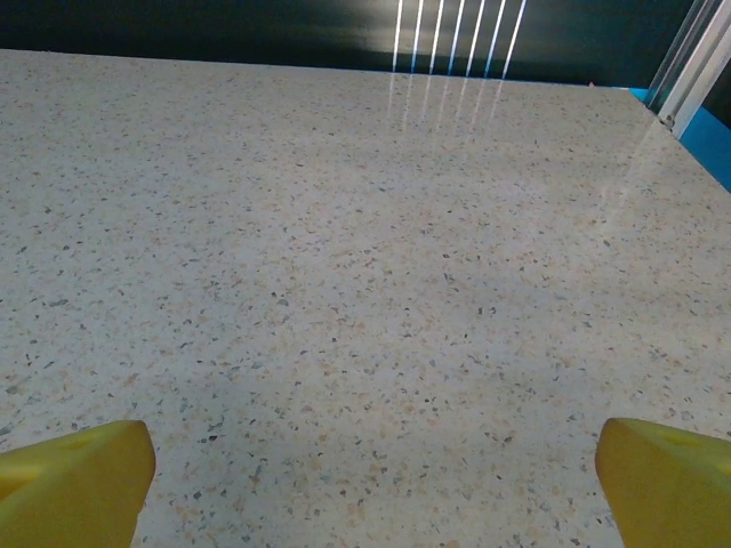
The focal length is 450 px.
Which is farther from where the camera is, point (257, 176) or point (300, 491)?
point (257, 176)

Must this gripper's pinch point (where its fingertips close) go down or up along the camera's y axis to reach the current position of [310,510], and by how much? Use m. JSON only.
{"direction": "down", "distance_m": 0.044}

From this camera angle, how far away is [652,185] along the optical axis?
0.31 meters

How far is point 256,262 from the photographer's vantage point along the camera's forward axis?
0.751ft

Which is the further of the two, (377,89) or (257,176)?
(377,89)

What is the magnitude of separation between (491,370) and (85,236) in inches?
8.46

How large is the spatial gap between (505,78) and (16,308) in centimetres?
44.1

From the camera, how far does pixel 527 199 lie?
0.933 ft

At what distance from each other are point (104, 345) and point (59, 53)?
37.7 centimetres

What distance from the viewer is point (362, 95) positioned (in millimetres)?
369

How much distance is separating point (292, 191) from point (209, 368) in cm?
12.7

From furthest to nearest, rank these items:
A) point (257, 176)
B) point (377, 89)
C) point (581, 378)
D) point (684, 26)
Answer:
point (684, 26) > point (377, 89) > point (257, 176) > point (581, 378)

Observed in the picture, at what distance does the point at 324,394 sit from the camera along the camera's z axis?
0.592 feet

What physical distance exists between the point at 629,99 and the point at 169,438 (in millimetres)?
452

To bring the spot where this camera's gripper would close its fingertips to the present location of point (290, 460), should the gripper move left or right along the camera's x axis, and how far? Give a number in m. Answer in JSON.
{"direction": "left", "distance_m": 0.029}

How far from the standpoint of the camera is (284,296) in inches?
8.44

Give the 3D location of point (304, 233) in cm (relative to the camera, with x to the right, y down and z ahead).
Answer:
(-3.5, -2.5, 24.7)

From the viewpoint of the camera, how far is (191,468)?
0.16 metres

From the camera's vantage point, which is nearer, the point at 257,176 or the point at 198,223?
the point at 198,223

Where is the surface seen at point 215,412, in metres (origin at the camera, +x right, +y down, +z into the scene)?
(-0.059, 0.052, 0.172)

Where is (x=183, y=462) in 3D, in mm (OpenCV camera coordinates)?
(-65, 66, 158)

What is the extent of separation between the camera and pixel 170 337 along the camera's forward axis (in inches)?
7.63

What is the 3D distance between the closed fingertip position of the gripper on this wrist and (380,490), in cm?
7.5

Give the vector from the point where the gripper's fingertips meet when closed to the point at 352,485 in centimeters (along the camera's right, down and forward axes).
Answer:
(-0.7, 3.8, 6.4)

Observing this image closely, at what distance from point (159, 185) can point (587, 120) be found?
333 mm

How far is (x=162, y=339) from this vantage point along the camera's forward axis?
0.19 m

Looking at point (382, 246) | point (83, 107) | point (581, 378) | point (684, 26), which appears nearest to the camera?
point (581, 378)
